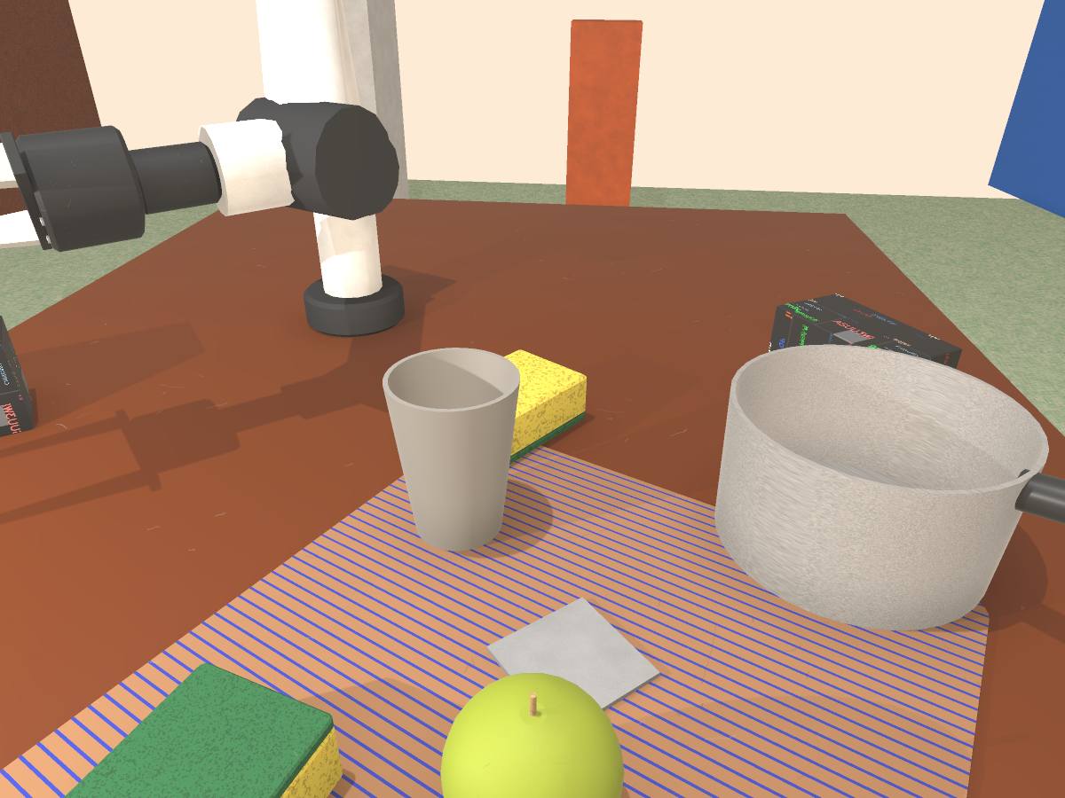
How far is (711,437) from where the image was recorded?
58.4 cm

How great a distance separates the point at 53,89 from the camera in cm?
395.1

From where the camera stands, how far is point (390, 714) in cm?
35.9

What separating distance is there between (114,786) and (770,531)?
33.2cm

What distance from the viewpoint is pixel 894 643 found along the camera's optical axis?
40.0cm

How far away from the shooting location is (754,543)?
432 millimetres

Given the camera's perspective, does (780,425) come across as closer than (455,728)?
No

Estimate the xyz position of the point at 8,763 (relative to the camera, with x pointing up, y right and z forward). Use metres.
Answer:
(-0.166, -0.239, 0.337)

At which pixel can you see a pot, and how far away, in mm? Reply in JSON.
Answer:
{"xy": [866, 525], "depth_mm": 378}

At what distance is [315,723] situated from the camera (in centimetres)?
30.9

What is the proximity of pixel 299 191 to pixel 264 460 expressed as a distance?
197 mm

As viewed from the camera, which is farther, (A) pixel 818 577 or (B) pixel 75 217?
(B) pixel 75 217

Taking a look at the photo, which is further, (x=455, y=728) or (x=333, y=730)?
(x=333, y=730)

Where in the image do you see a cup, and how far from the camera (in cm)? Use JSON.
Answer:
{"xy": [454, 442], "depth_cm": 41.1}

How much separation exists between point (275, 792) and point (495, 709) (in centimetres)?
8.9

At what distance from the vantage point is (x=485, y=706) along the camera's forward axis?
28.9cm

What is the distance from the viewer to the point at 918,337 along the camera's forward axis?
22.40 inches

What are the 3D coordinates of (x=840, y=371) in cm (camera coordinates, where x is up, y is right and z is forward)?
(1.9, 21.3, 51.2)

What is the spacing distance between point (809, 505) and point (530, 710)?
0.194 m
